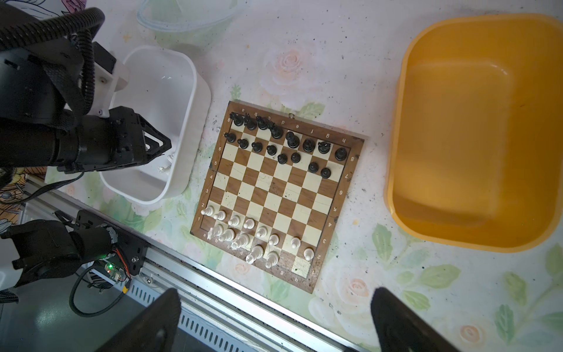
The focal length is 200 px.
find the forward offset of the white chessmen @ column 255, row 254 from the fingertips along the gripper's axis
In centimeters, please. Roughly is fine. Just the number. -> 17
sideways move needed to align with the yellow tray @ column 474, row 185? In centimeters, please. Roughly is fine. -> 28 to the right
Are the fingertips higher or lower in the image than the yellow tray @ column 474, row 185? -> Lower.
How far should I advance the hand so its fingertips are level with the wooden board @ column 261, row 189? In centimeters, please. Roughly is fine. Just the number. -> 24
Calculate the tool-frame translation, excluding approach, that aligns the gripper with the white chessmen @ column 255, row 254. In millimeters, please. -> 30 to the left; 142 down
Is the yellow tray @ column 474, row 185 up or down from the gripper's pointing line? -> down
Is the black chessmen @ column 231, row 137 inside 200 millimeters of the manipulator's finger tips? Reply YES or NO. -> NO.
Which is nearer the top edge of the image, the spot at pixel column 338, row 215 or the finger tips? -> The spot at pixel column 338, row 215.
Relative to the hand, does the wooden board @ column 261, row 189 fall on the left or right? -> left
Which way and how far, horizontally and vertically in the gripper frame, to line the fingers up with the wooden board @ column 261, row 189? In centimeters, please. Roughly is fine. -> 2 to the left; 7 down
